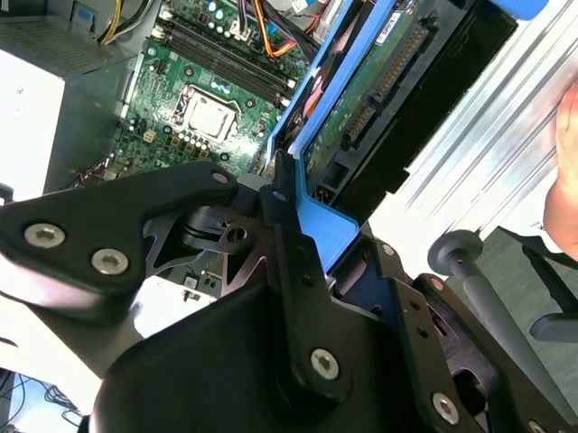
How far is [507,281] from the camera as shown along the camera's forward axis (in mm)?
1654

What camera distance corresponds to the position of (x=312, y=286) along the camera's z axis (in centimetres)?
8.1

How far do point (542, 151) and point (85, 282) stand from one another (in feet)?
1.789

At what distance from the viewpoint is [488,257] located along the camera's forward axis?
1572 millimetres

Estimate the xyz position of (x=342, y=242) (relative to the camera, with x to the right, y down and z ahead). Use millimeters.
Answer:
(20, 10, 130)

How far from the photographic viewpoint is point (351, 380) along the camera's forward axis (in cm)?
6.5

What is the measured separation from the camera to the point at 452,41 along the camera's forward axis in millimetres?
104

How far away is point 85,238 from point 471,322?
0.104 meters

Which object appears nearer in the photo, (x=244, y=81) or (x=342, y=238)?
(x=342, y=238)

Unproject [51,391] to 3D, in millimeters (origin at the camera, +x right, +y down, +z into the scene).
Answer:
(-1273, 952, 1900)

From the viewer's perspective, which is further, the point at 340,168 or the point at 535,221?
the point at 535,221

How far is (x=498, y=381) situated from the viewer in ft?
0.286

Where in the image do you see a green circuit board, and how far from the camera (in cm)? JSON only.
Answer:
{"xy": [350, 96], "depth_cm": 13.2}

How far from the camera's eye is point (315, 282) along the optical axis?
0.271 ft

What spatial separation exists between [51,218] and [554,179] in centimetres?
58.3

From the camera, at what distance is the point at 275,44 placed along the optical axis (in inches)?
14.00

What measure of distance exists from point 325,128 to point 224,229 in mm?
66

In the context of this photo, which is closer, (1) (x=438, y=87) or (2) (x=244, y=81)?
(1) (x=438, y=87)
